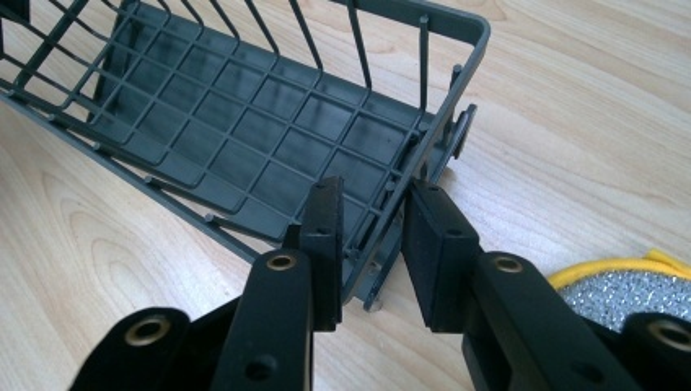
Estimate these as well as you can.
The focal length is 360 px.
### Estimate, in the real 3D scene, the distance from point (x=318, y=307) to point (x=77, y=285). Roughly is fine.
21 cm

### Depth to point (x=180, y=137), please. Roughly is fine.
21 cm

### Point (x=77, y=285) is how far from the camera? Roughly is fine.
22 cm

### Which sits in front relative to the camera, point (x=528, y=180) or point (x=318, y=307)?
Point (x=318, y=307)

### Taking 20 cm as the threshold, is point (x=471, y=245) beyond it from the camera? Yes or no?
No

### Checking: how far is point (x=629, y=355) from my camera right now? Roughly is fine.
6 cm

